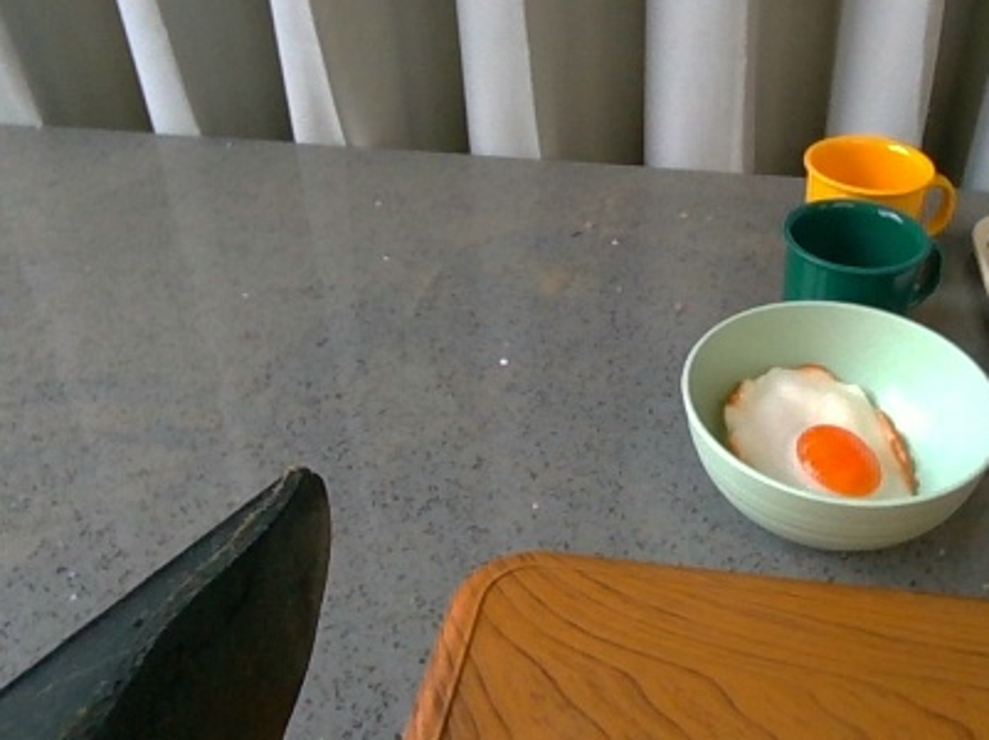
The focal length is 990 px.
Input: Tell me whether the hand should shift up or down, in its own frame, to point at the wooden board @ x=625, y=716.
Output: down
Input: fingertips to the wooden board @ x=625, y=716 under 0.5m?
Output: yes
